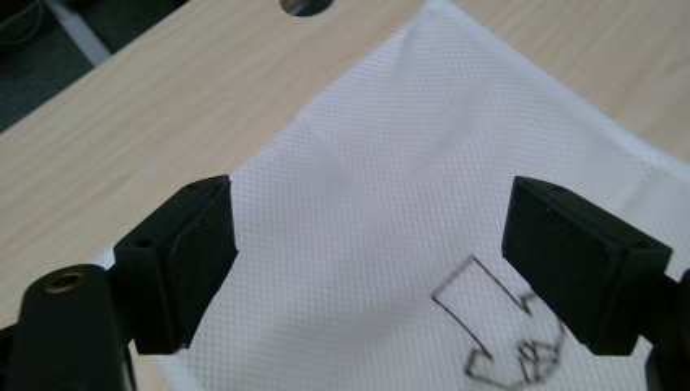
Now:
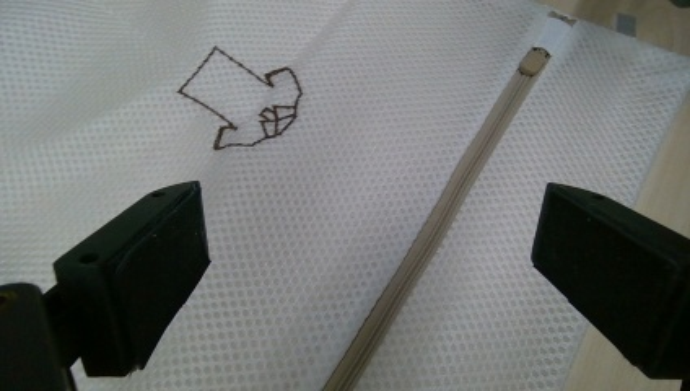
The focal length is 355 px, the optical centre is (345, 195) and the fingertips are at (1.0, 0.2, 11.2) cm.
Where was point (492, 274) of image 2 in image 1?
out of view
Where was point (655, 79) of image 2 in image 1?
out of view
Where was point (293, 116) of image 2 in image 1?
[556, 361]
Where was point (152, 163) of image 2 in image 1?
[398, 371]
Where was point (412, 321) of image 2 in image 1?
out of view
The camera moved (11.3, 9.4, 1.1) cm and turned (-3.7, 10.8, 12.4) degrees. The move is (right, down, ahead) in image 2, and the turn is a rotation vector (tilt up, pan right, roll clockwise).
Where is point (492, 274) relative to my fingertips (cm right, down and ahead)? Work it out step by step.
In image 1: out of view, so can't triangulate
Depth by eye ≈ 16.7 cm
Right of the camera = (x - centre x) · depth / focal length = (492 - 345) · 16.7 / 355 = 6.9 cm
Down from the camera = (y - centre y) · depth / focal length = (274 - 195) · 16.7 / 355 = 3.7 cm
From the fingertips = (right, down, depth) - fingertips = (6.9, 3.7, 16.7) - (1.0, 0.2, 11.2) = (5.9, 3.5, 5.5) cm
Would closing now pinch that exact spot? no
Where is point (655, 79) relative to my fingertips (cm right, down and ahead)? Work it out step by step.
In image 1: out of view, so can't triangulate
Depth by eye ≈ 20.4 cm
Right of the camera ≈ 18.0 cm
Down from the camera ≈ -6.8 cm
From the fingertips = (right, down, depth) - fingertips = (18.0, -6.8, 20.4) - (1.0, 0.2, 11.2) = (17.0, -7.0, 9.2) cm
Would closing now pinch that exact spot? no
